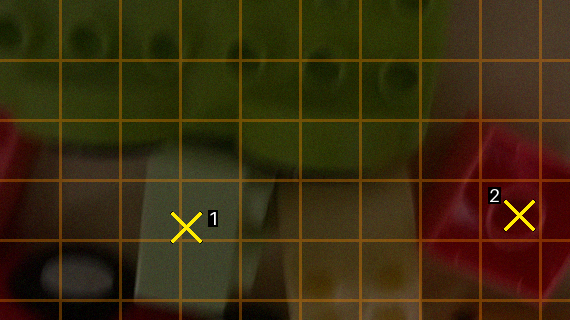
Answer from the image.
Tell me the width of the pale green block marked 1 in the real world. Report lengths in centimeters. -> 2.8 cm.
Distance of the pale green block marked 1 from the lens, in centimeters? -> 10.6 cm.
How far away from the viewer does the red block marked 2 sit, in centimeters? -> 11.6 cm.
